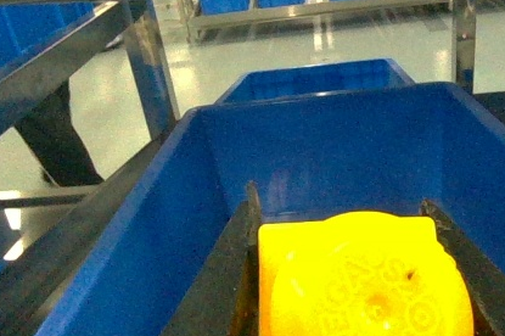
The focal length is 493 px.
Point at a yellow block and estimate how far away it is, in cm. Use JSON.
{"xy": [366, 307], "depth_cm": 6.5}
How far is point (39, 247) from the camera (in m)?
0.626
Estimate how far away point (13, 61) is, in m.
0.706
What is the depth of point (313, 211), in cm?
69.1
